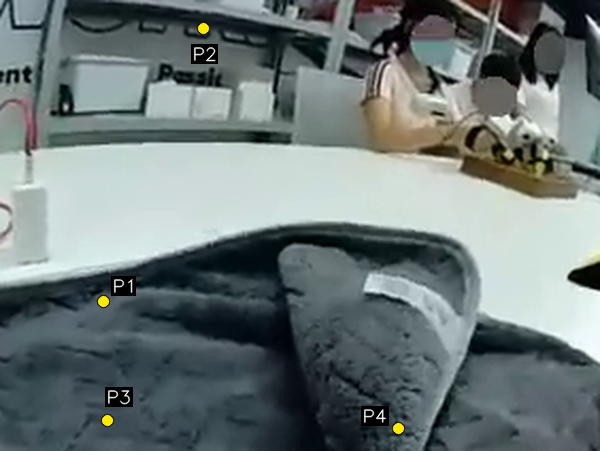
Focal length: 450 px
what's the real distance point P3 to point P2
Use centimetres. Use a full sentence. Between point P3 and point P2, the distance is 276.7cm.
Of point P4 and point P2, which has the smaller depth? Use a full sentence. From the camera's viewpoint, the closer of point P4 and point P2 is point P4.
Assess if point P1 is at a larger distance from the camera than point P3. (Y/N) Y
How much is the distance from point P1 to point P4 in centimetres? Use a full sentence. The real-world distance between point P1 and point P4 is approximately 18.0cm.
